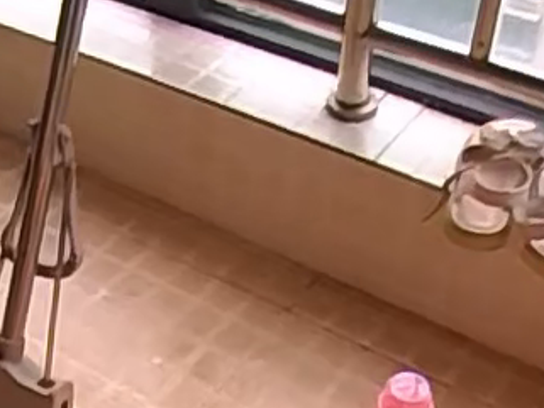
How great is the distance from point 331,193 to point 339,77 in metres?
0.169

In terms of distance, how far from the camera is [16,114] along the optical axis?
1482 millimetres

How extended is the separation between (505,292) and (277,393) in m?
0.289

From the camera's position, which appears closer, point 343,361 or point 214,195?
point 343,361

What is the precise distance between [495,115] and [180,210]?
44.1 cm

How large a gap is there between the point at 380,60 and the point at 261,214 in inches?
9.80

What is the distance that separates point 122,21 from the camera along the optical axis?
57.55 inches

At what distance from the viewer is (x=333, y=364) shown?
1.184 metres

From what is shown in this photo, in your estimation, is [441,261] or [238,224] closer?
[441,261]

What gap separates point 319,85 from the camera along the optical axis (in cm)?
128.5

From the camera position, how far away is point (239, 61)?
1.319m

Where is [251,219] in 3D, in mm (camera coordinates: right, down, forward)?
(-27, 20, 1315)

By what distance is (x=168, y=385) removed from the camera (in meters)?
1.167

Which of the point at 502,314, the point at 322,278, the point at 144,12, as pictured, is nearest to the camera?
the point at 502,314

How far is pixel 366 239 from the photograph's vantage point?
1208mm

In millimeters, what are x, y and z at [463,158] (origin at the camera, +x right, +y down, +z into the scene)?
(214, -51, 1129)

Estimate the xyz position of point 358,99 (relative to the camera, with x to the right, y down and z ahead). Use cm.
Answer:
(10.7, -13.0, 125.3)

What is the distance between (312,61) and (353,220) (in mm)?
231

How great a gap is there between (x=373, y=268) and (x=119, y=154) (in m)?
0.405

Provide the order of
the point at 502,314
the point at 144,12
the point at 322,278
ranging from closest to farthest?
the point at 502,314 < the point at 322,278 < the point at 144,12

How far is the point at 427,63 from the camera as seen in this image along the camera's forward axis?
118.3cm

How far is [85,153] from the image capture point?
143.5 cm
